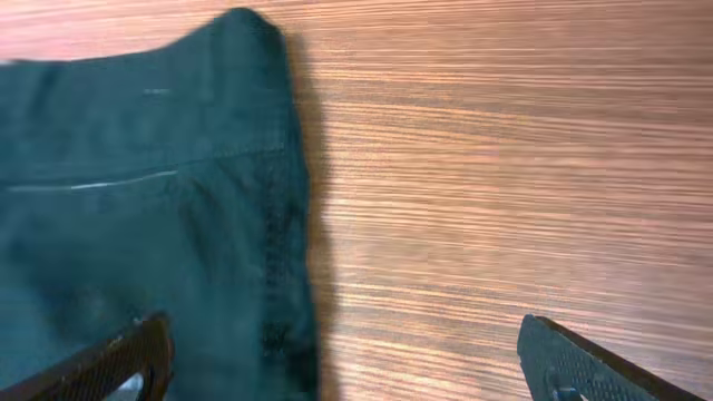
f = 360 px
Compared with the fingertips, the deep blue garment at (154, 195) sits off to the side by 12 cm to the left.
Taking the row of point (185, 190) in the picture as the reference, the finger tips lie below it.
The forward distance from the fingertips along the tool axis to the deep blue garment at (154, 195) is 13 cm.
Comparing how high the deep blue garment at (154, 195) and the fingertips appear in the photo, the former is higher.
